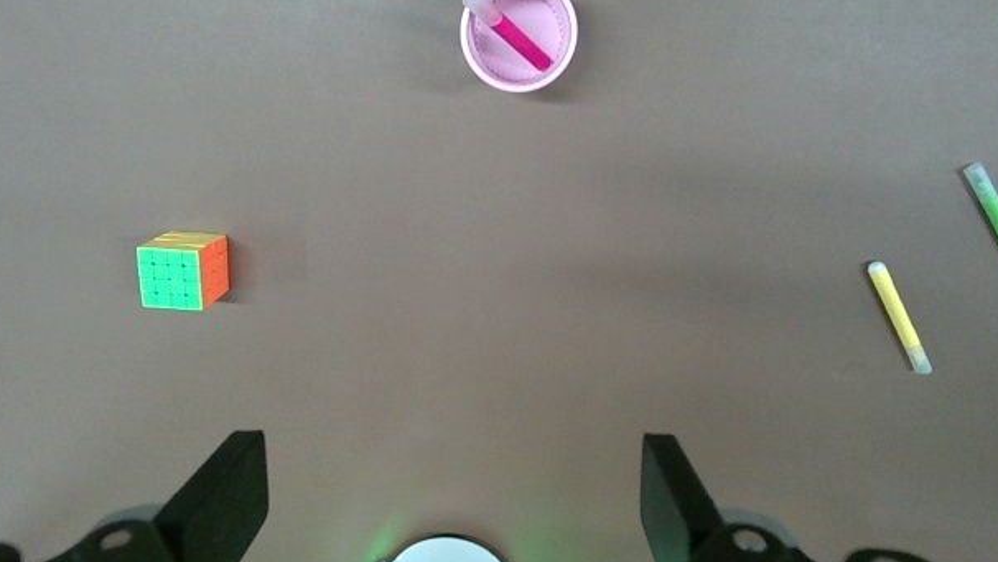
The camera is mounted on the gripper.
Is the pink cup located at 559,56 left or right of the robot hand? -> With respect to the fingers, the pink cup located at 559,56 is located on the right.
Advance the TCP 20cm along its approach direction: would it remain short of the pink cup located at 559,56? Answer yes or no. -> Yes.
In the end effector frame, what up/down move lines me up with the pink cup located at 559,56? -> The up/down offset of the pink cup located at 559,56 from the tool axis, in the gripper's frame, is 17.4cm up.
